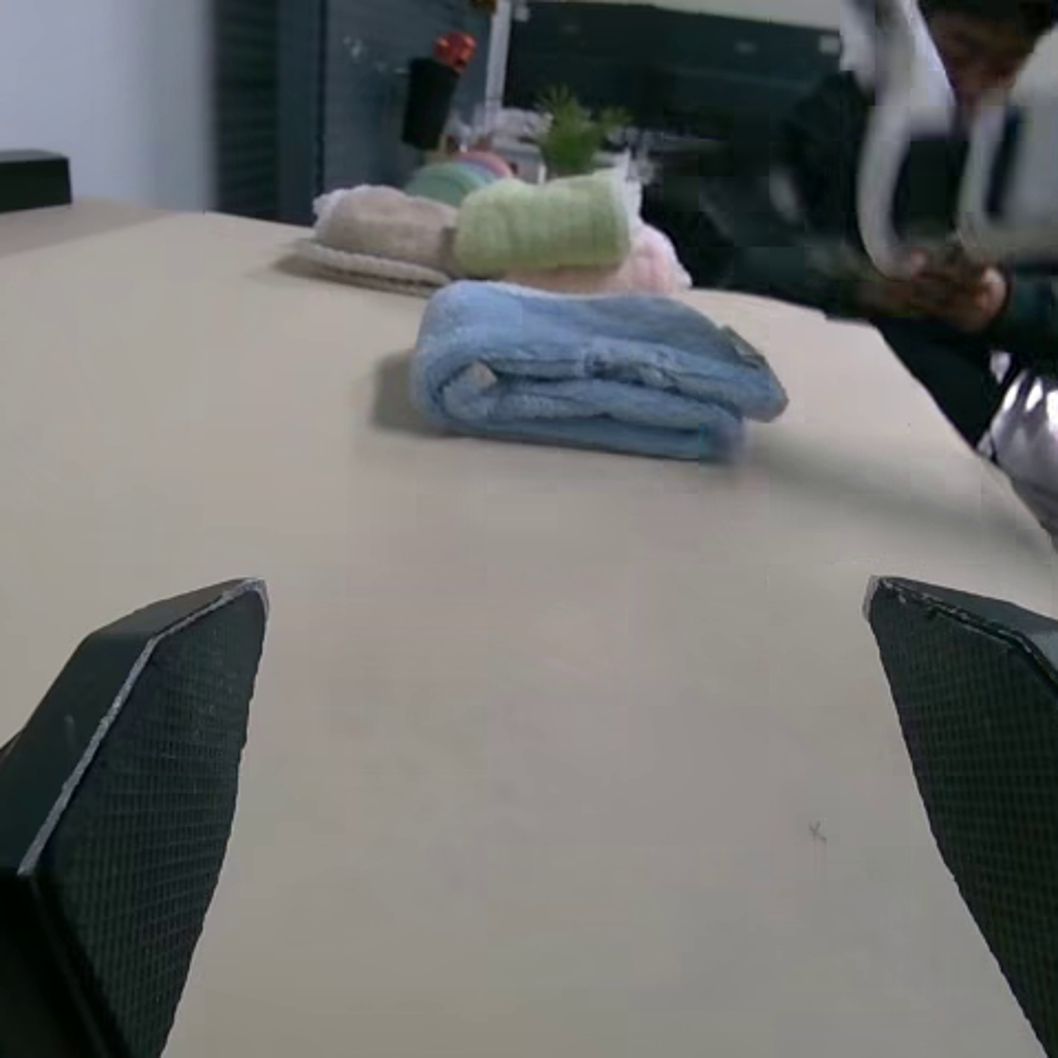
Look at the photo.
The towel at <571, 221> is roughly 5.7 centimetres across.
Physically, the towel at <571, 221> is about 11.5 centimetres in length.
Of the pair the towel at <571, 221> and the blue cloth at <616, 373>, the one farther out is the towel.
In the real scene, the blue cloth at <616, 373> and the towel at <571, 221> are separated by 25.0 centimetres, point to point.
